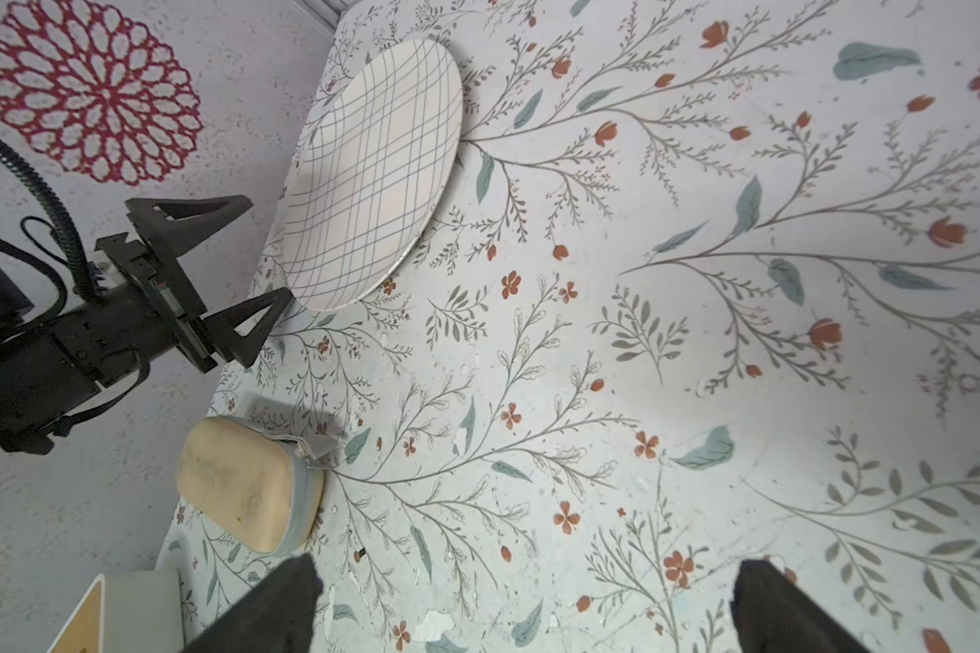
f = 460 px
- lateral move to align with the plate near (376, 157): left 13.8 cm
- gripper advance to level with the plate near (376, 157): 39.3 cm
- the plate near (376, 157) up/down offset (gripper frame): up 2.7 cm
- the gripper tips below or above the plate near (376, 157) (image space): below
